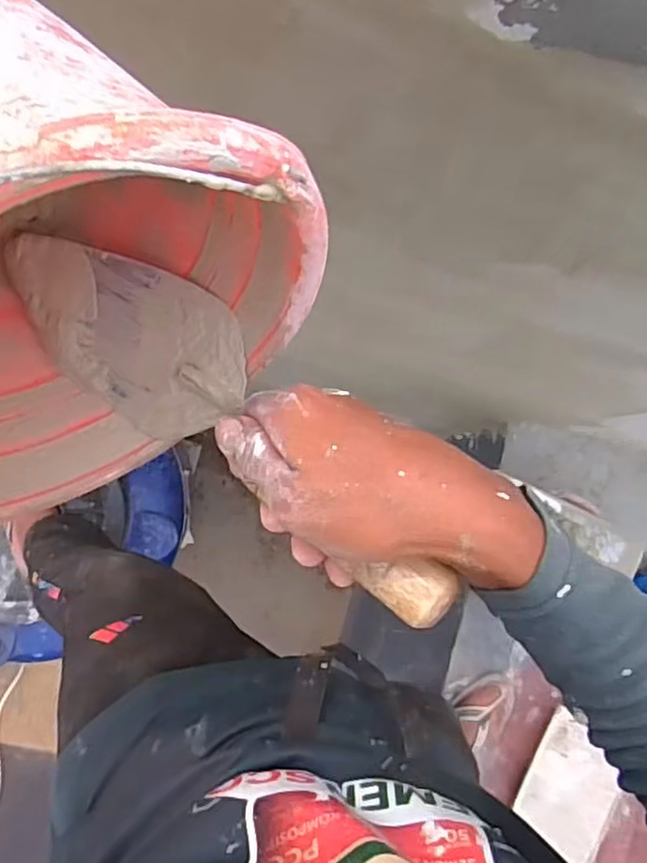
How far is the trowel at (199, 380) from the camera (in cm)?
35.7
